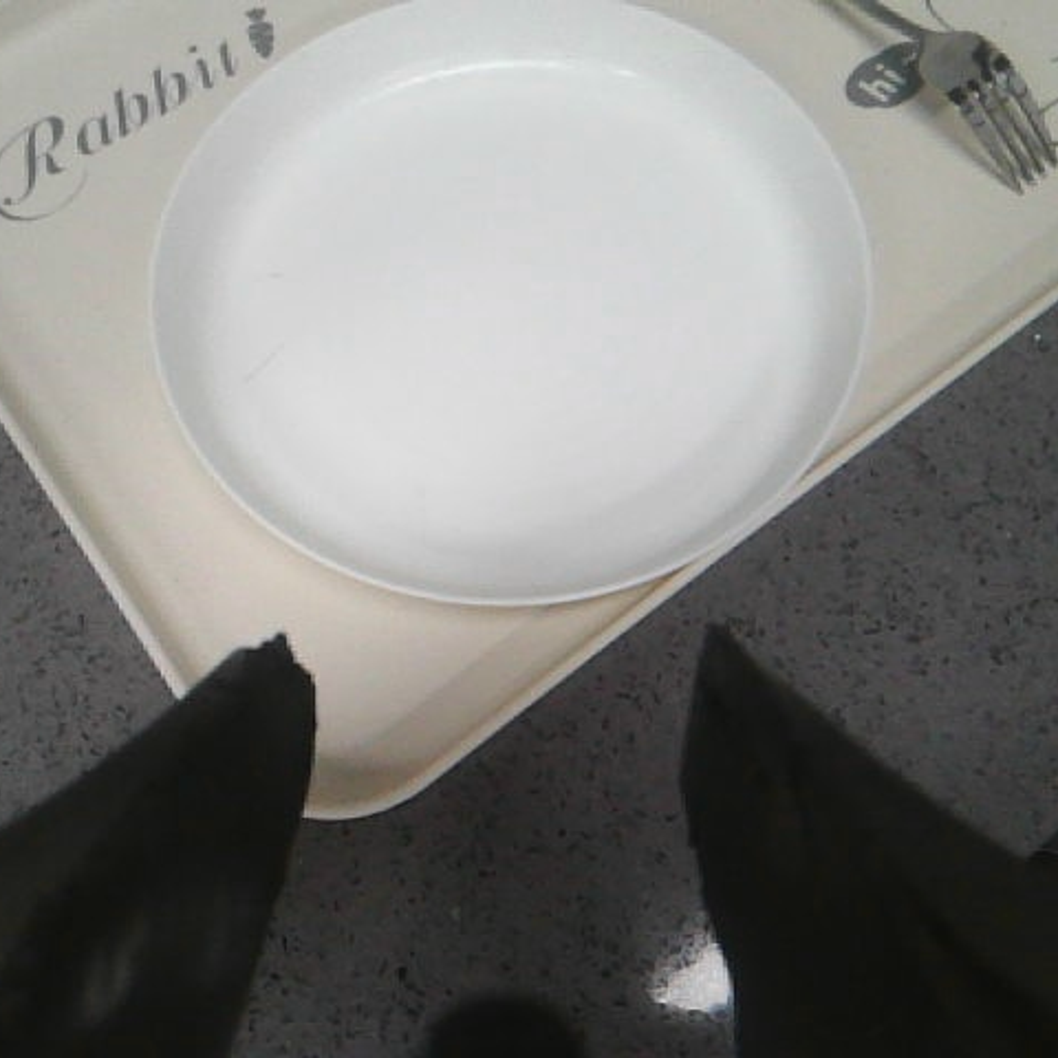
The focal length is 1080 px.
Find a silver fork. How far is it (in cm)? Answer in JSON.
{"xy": [959, 60], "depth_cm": 31.5}
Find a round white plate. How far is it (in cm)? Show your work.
Pixel: (512, 265)
Opposite edges: (155, 301), (867, 301)
Size in pixels = 867 - 155 = 712 px
Physical size ~ 18.2 cm
Distance from the camera = focal length * physical size / size in pixels = 1080 * 18.2 / 712 = 27.6 cm
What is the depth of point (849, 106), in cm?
31.6
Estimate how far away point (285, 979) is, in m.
0.233
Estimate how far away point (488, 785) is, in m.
0.246
